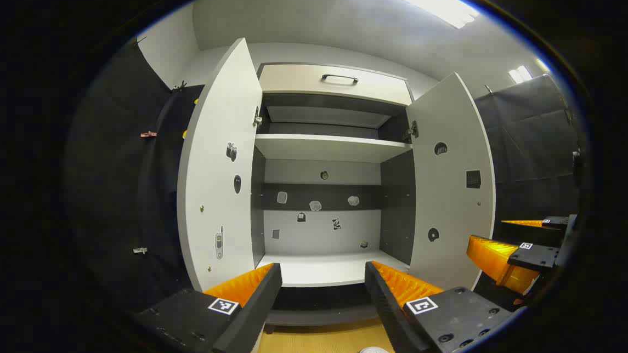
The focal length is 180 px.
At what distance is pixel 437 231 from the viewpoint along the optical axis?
0.341 metres

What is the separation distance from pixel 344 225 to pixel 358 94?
0.571 metres

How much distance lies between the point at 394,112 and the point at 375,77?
0.553 ft

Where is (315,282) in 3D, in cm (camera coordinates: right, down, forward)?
(-0.1, 33.2, 40.6)

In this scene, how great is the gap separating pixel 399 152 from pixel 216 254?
2.007ft

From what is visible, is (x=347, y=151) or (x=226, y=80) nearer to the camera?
(x=226, y=80)

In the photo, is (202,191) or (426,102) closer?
(202,191)

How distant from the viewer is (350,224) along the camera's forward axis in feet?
2.297

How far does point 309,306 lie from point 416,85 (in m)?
2.025

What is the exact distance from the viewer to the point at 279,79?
488 mm

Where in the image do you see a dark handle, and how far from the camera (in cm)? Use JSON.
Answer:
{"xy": [339, 77], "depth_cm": 51.0}

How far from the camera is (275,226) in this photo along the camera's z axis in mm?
681

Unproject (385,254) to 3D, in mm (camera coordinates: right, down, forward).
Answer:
(292, 361, 611)

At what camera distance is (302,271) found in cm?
48.4

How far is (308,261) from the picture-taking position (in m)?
0.581

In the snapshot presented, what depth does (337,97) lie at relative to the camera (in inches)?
20.29

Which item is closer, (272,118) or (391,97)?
(391,97)

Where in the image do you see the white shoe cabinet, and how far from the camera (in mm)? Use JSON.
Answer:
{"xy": [328, 268], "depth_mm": 513}

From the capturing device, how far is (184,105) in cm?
77.8
